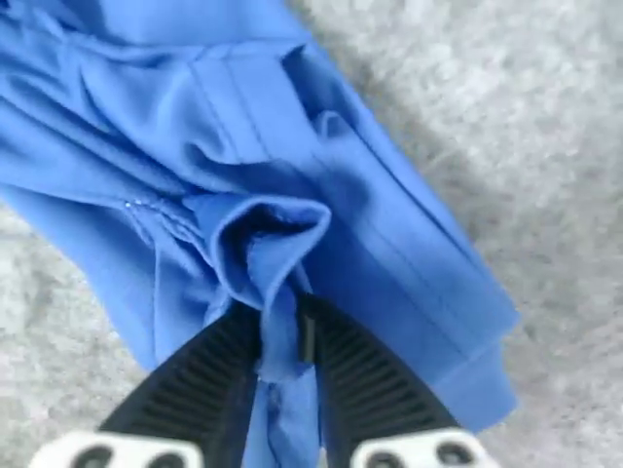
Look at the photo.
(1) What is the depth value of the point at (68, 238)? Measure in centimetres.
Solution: 13.1
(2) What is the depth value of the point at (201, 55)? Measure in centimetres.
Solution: 11.5
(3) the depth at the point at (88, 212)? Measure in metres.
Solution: 0.131
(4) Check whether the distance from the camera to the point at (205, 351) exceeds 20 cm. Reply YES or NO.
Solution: NO
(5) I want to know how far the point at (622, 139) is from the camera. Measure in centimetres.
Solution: 12.4
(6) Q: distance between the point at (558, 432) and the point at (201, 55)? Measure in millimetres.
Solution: 186
